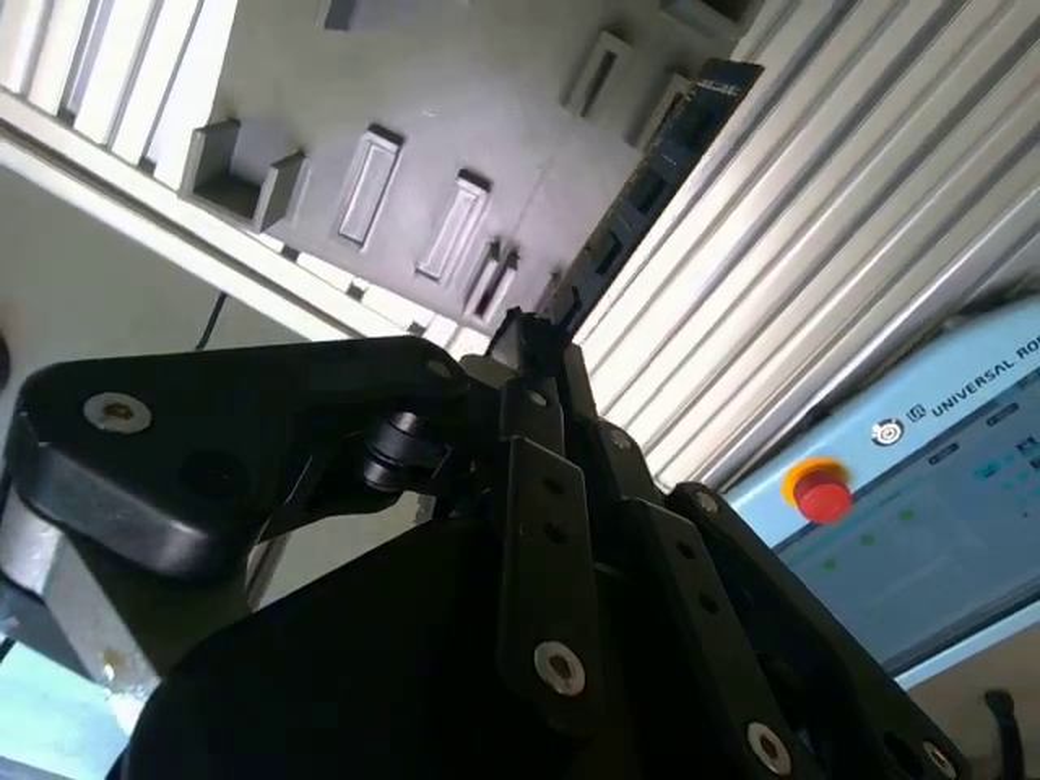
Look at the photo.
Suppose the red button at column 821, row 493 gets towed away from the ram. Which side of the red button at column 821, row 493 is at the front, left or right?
right

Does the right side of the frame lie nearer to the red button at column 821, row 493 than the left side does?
yes

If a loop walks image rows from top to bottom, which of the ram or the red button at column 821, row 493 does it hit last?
the red button

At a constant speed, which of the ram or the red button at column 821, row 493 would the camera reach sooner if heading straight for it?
the ram

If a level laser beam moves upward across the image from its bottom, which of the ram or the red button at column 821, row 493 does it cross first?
the red button

